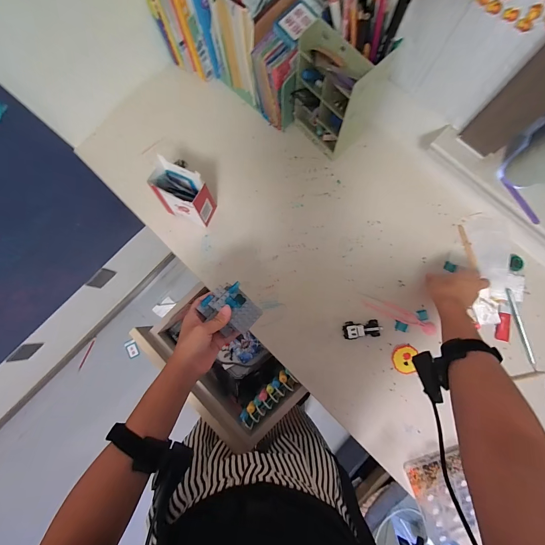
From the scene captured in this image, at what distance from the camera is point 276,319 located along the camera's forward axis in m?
0.58

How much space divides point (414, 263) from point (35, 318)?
3.820 feet

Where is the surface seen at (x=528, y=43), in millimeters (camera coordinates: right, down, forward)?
(302, -270, 362)

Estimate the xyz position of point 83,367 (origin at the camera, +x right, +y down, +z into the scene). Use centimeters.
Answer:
(-92.5, 47.0, 135.8)

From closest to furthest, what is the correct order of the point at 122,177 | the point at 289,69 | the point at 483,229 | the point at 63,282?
1. the point at 289,69
2. the point at 483,229
3. the point at 122,177
4. the point at 63,282

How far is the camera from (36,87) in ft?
1.73

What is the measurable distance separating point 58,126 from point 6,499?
6.082ft

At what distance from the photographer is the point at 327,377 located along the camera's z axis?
0.56 meters

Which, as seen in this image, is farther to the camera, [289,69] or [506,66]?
[289,69]

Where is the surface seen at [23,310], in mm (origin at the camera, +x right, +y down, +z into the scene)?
(-794, 122, 886)

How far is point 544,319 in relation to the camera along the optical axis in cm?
58.0

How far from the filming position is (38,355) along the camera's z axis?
1.10m

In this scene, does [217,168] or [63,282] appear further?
[63,282]

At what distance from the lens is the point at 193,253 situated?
0.61 metres

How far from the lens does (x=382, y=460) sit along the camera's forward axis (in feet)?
1.74

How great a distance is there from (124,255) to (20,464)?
1.27 m

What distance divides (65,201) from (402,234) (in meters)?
0.86

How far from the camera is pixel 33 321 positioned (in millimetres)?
950

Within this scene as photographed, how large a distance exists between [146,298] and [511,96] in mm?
1360

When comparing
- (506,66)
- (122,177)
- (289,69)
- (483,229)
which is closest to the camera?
(506,66)

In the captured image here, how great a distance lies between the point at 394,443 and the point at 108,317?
125.0cm

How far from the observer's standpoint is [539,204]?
1.892 feet

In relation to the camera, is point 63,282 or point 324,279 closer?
point 324,279
